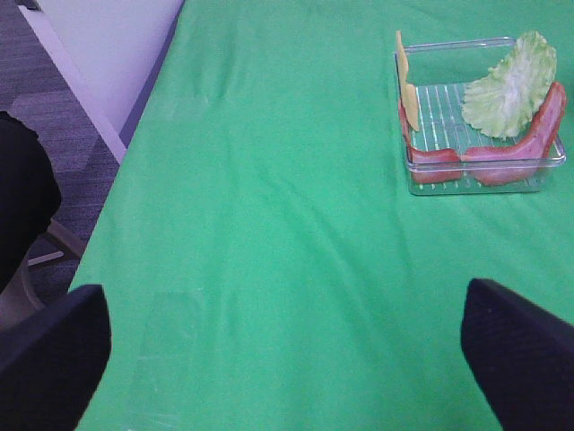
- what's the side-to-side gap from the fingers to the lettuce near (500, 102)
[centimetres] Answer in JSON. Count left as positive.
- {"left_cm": -23.3}
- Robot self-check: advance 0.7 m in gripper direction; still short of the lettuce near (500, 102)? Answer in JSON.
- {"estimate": false}
